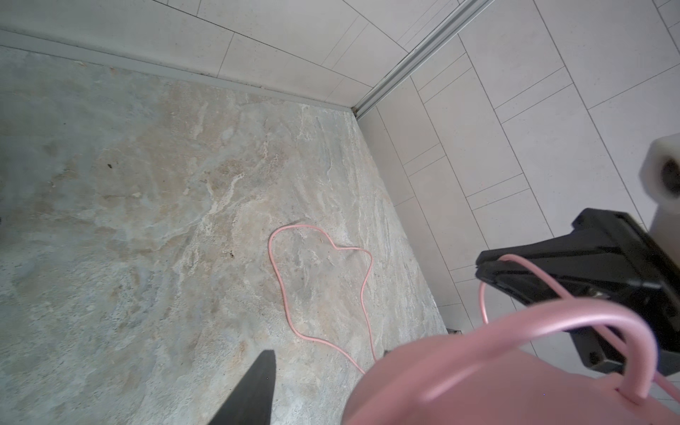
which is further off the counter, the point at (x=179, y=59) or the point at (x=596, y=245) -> It's the point at (x=596, y=245).
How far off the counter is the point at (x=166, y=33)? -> It's 3.3 cm up.
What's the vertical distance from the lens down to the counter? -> The camera is at 33.0 cm.
